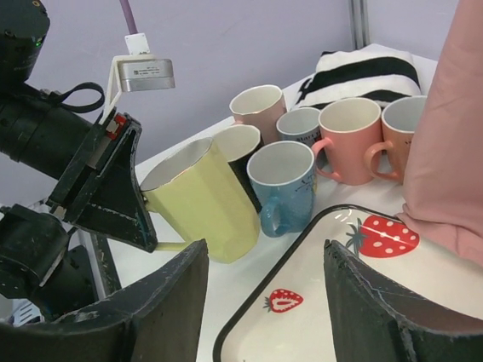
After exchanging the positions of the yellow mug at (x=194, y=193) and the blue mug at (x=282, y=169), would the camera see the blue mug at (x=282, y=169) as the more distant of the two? No.
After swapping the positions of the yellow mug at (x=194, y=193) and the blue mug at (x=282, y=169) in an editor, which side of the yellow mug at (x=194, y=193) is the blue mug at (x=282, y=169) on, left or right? Left.
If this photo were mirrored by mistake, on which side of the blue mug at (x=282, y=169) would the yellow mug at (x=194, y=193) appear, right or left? Right.
